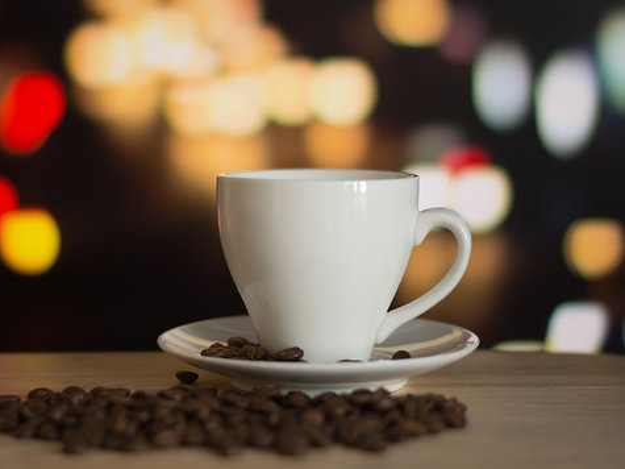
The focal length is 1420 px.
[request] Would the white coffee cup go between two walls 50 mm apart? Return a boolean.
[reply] False
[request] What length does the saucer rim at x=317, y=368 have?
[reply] Approximately 119 mm.
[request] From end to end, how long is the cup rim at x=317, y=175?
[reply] It's about 87 mm long.
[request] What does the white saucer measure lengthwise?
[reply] I'd guess 122 mm.
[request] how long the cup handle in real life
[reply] I'd put the cup handle at 64 mm.
